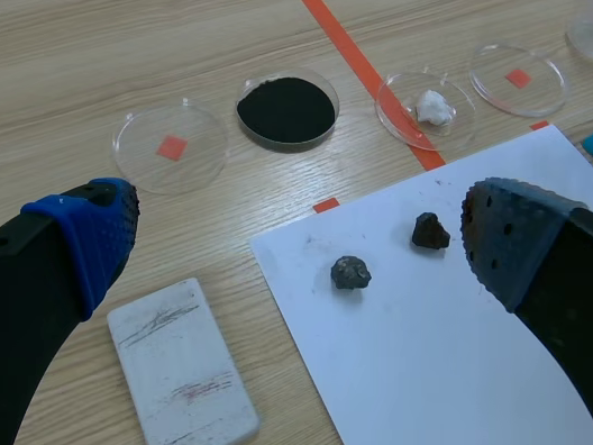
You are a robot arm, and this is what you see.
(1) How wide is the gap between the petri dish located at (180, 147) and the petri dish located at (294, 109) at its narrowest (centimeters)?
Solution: 1.4
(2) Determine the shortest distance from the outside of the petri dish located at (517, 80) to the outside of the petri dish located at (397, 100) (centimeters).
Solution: 1.7
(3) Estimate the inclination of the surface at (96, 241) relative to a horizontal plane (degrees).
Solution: 76
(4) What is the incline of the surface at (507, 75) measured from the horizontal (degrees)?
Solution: 0
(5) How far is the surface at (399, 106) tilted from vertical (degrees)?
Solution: 90
